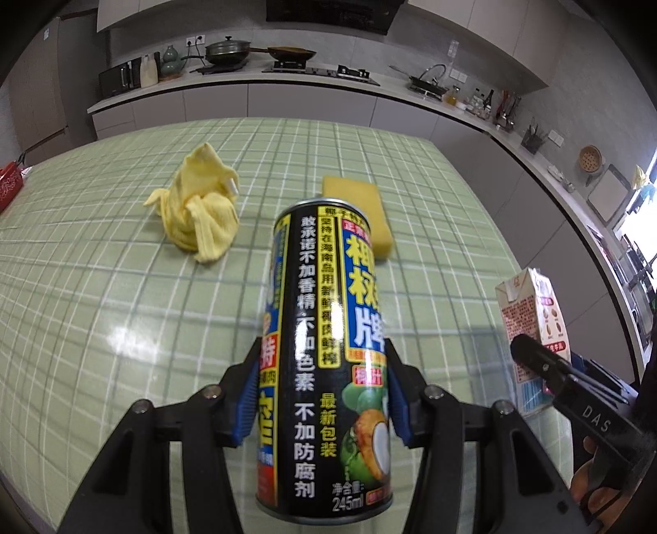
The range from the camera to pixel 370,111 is 50.0 inches.
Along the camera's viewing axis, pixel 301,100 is 47.3 inches out.
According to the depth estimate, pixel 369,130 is 16.9 inches from the camera.
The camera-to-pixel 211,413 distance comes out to 2.6 inches.
